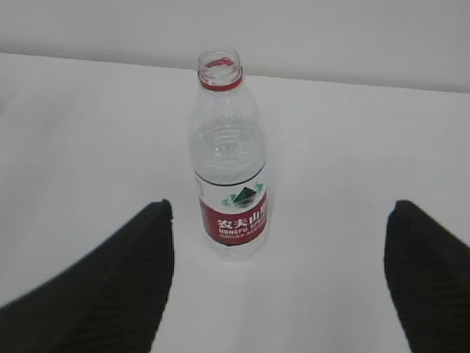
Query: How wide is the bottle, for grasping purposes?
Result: 5.8 cm
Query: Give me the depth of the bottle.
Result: 31.9 cm
